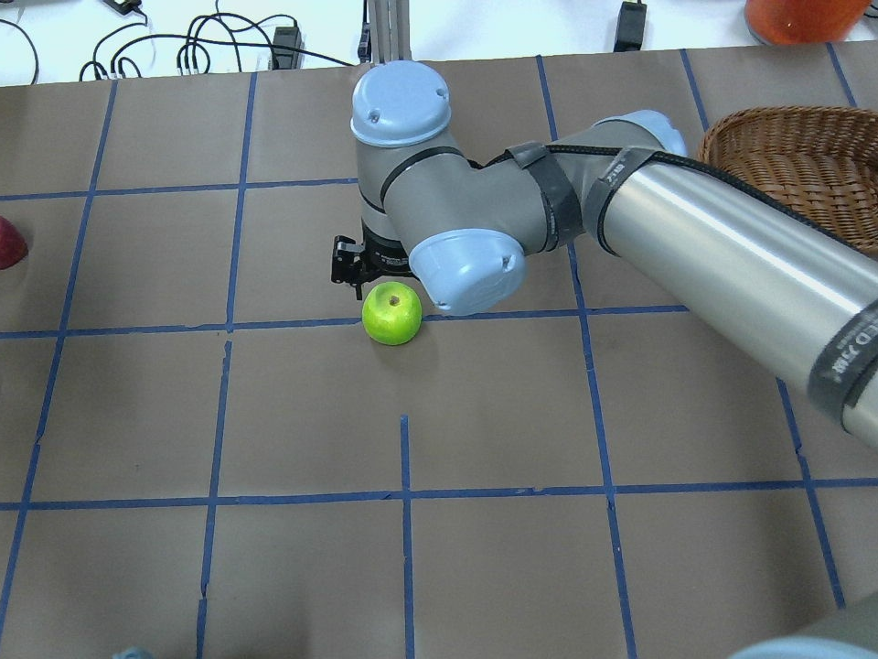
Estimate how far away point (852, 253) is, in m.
0.32
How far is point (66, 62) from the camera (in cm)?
123.4
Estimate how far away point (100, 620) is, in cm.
74.6
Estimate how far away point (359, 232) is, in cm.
94.6
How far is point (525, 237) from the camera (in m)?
0.47
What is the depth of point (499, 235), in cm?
44.7
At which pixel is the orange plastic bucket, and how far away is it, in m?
(772, 22), 1.118 m
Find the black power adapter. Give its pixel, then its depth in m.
(290, 37), 1.197 m
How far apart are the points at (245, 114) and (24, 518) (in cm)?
67.6
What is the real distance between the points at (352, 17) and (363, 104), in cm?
87.9
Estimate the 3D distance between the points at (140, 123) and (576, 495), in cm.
88.2
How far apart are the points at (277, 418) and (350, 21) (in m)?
0.82
